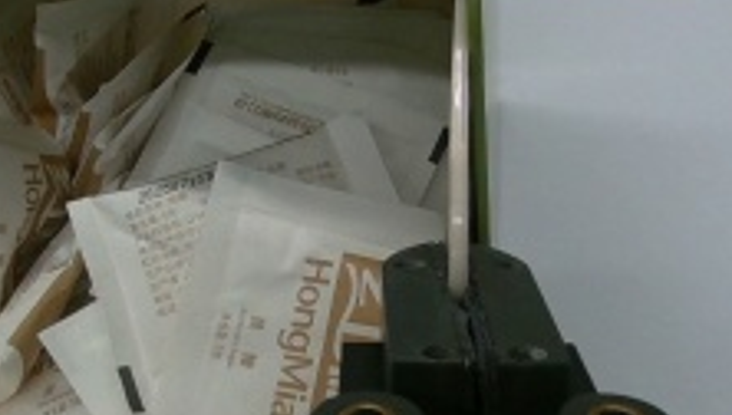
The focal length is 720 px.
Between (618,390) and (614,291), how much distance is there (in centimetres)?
3.5

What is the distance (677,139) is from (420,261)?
191 millimetres

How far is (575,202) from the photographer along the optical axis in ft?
0.81

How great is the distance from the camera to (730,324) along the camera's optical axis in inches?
8.02

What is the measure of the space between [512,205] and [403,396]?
0.594ft

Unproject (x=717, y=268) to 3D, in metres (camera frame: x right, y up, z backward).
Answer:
(0.110, -0.019, -0.218)

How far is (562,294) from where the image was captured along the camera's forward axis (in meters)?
0.22

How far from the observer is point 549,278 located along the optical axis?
0.23m

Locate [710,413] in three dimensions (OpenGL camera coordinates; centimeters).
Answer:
(9.3, -5.6, -18.6)

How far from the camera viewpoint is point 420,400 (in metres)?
0.08

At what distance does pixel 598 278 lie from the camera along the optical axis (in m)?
0.22

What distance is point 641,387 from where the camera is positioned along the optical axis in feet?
0.64

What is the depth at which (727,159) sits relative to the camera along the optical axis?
0.818 feet

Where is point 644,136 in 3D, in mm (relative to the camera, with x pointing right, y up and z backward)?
(103, 26, -264)

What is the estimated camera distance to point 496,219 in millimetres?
247

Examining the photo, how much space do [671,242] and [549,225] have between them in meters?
0.04
